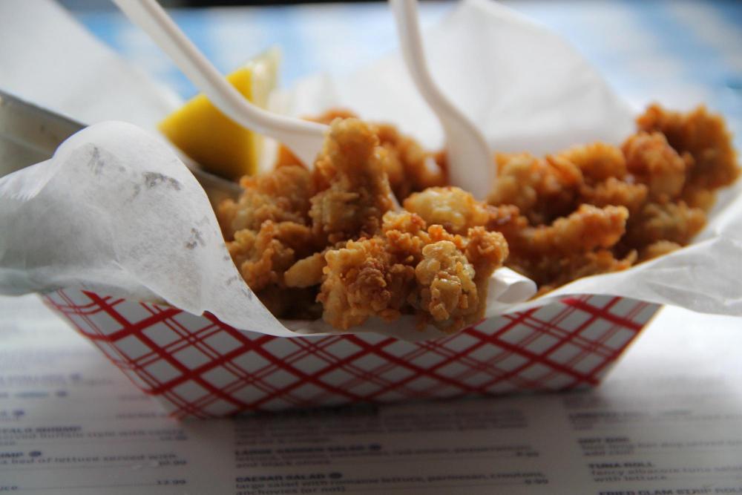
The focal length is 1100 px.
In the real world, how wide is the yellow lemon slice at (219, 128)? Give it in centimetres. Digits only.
2.6

